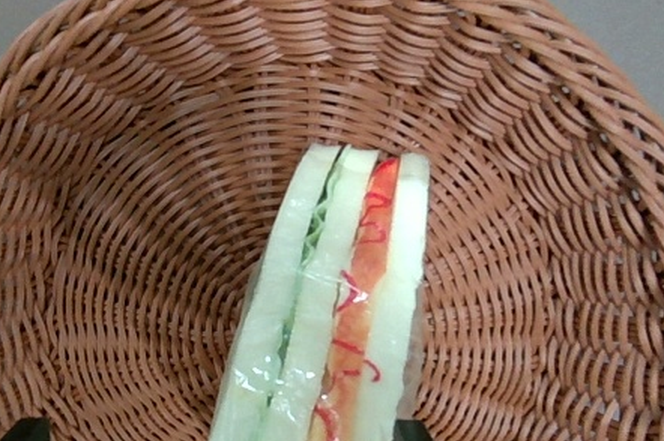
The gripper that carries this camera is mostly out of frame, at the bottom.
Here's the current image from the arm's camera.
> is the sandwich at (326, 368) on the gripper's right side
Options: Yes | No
Yes
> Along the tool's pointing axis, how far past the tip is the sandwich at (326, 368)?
0.006 m
